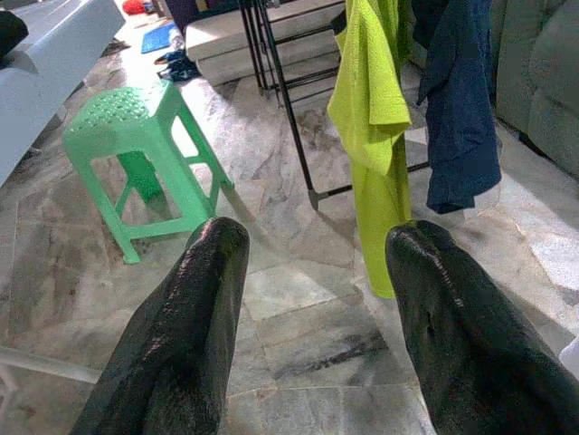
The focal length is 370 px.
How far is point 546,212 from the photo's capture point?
3.063 feet

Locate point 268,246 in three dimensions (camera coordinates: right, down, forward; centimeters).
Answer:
(-7.6, 8.1, 104.9)

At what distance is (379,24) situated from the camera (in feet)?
1.146

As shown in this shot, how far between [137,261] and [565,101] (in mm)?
1218

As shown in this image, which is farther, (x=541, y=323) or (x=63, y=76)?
(x=541, y=323)

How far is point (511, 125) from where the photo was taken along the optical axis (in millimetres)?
1103

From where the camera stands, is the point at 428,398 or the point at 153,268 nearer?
the point at 428,398

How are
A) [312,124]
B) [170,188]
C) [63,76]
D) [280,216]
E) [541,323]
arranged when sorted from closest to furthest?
1. [63,76]
2. [541,323]
3. [170,188]
4. [280,216]
5. [312,124]

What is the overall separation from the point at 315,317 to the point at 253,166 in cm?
65.1

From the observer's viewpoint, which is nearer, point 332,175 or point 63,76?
point 63,76

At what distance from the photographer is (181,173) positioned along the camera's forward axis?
0.923m

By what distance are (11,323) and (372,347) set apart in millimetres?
1015

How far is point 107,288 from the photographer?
106.3 cm

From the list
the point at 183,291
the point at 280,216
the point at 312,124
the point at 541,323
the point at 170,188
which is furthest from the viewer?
the point at 312,124

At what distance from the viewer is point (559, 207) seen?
0.937m

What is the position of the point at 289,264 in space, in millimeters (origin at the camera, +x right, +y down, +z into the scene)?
(-13, 125, 991)

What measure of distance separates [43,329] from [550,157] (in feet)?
4.824

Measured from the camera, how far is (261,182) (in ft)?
4.108

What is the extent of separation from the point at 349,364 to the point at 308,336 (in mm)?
111

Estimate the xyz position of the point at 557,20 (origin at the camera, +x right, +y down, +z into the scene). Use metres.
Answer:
(0.615, -0.462, 0.853)

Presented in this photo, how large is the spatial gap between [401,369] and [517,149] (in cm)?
77.9

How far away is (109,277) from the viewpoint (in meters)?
1.093

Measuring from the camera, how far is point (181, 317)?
0.060m
